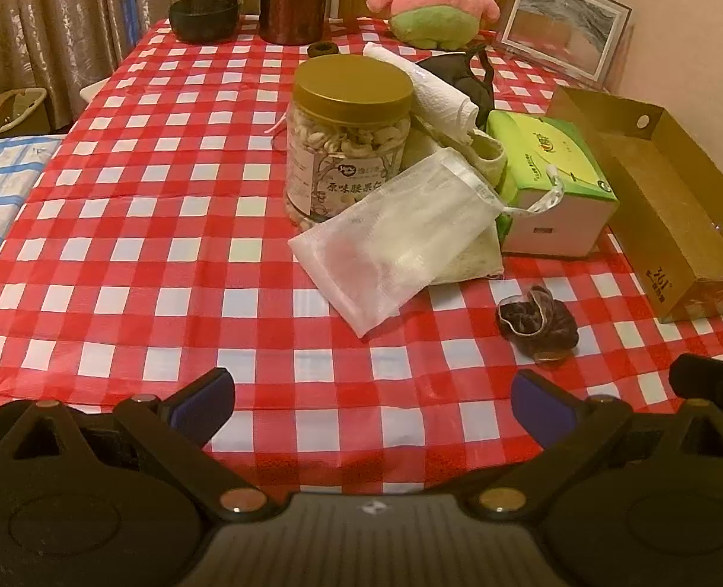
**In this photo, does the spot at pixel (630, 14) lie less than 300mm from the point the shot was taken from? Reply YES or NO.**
NO

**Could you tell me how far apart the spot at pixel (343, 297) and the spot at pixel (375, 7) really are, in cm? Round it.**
54cm

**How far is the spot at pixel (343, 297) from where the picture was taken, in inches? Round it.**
13in

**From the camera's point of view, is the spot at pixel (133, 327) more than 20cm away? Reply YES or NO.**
YES

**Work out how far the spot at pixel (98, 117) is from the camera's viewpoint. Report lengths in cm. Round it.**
46cm

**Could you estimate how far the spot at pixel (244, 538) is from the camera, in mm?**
54mm

